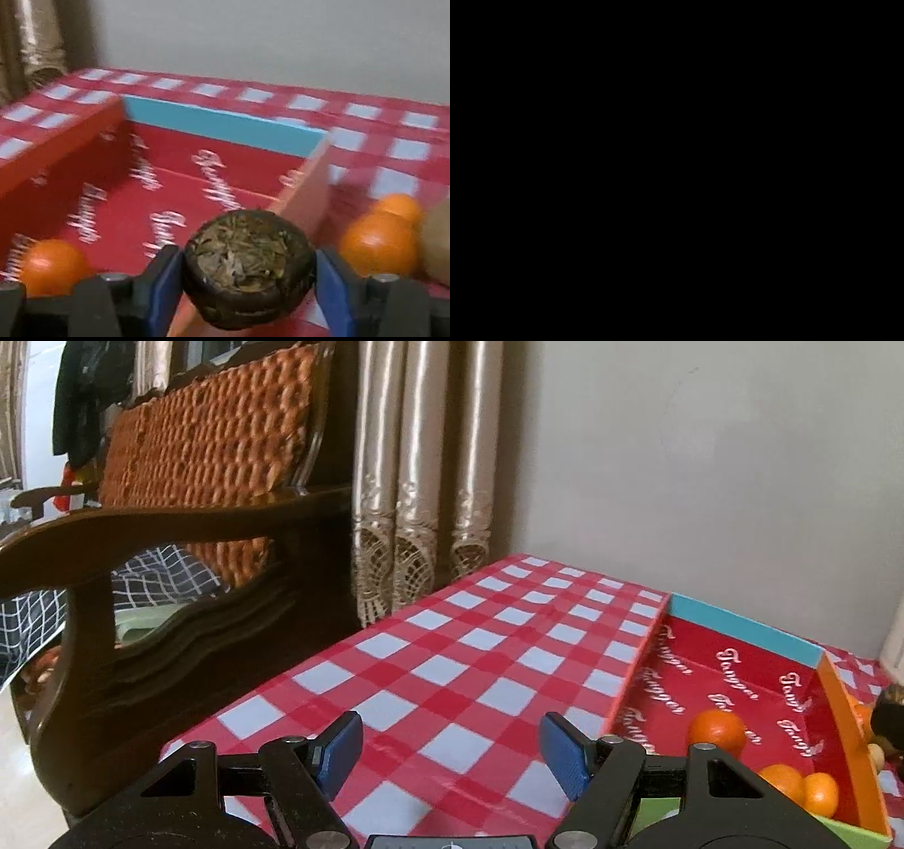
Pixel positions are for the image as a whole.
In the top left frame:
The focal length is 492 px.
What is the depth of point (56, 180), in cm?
31.3
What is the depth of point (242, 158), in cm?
33.4
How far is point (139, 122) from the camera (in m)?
0.365
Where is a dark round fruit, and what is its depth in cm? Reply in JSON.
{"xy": [248, 268], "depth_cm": 12.1}
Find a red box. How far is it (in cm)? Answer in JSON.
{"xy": [158, 184], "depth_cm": 35.6}
